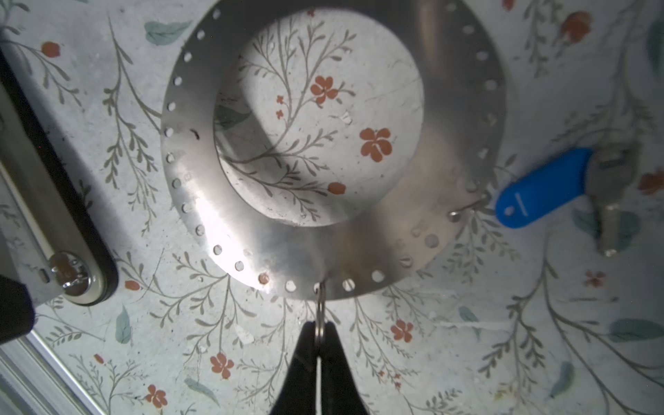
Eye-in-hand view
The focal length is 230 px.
| true width of the blue-tagged key located at (554, 183) | 21 mm |
